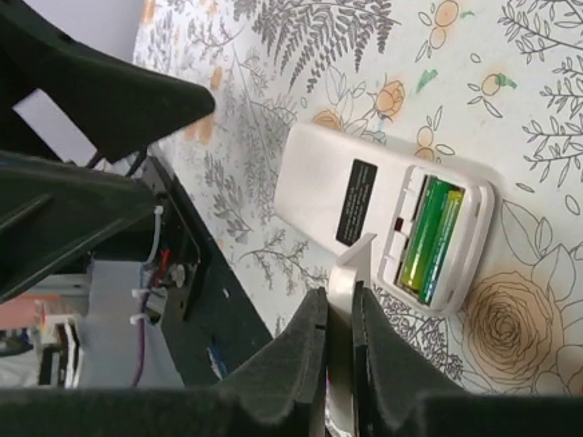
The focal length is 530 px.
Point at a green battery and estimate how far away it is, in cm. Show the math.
Position in the image: (419, 254)
Edge pixels: (409, 288), (441, 182)
Size in pixels = √((441 - 409)² + (288 - 182)²) = 111 px
True size ≈ 4.2 cm
Depth = focal length × true size / size in pixels = 530 × 4.2 / 111 = 20.1 cm
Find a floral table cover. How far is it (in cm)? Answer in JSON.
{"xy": [579, 52], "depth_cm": 16.6}
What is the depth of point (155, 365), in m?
0.487
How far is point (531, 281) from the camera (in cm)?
17.4
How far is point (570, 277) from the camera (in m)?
0.163
